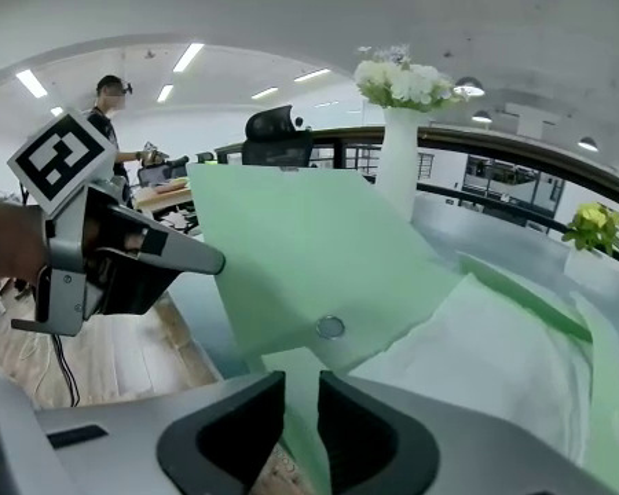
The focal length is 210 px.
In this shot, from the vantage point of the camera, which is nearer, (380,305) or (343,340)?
(343,340)

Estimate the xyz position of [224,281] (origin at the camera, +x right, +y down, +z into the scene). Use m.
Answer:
(-0.077, 0.030, 0.180)

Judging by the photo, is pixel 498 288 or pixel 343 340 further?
pixel 498 288

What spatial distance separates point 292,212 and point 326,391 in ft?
0.68

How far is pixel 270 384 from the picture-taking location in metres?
0.08

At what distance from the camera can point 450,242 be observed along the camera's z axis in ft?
1.18

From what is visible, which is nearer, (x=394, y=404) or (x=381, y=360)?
(x=394, y=404)

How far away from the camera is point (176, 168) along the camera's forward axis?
2.56 m

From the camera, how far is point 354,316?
19.5 centimetres

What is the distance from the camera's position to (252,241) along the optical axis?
0.21 meters

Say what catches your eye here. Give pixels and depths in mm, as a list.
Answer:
- white paper (486,348): 144 mm
- round metal snap (329,327): 183 mm

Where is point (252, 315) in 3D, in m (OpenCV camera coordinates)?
(-0.051, 0.060, 0.175)

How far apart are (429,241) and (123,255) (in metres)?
0.43

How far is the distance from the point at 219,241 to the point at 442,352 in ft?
0.76

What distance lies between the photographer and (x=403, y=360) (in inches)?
5.74

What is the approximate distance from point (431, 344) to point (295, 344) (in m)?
0.12

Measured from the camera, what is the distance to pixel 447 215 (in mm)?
519

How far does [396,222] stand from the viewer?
32.8cm
